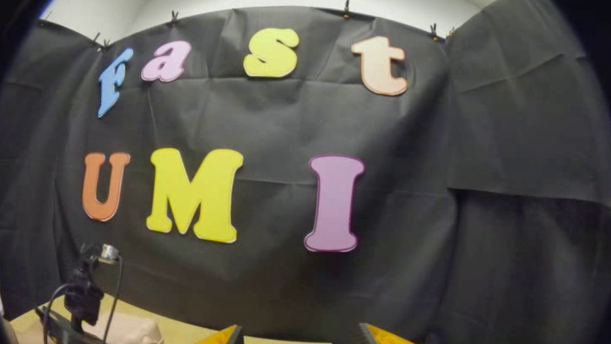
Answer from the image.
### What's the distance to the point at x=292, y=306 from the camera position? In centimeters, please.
Estimated at 74.2cm.

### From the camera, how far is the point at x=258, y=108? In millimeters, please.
The point at x=258, y=108 sits about 848mm away.

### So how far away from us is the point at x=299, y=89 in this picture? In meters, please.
About 0.857m.

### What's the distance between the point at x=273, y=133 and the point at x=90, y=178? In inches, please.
Looks like 29.0in.

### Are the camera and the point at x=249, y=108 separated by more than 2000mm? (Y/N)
N

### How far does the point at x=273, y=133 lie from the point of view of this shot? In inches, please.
The camera is 32.3in from the point at x=273, y=133.

